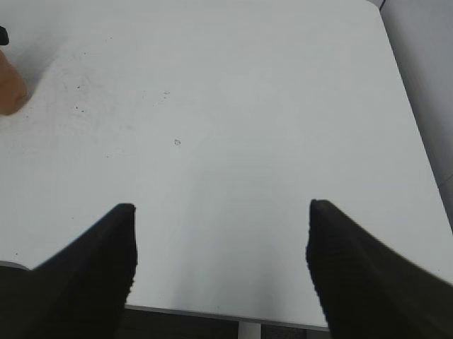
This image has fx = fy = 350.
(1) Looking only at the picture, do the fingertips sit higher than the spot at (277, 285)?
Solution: yes
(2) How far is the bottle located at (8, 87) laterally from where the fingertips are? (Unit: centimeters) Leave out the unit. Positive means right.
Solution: -23.2
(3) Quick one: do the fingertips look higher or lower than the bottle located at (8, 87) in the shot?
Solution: lower
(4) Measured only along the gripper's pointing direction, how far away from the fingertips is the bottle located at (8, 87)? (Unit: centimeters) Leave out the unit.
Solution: 28.8
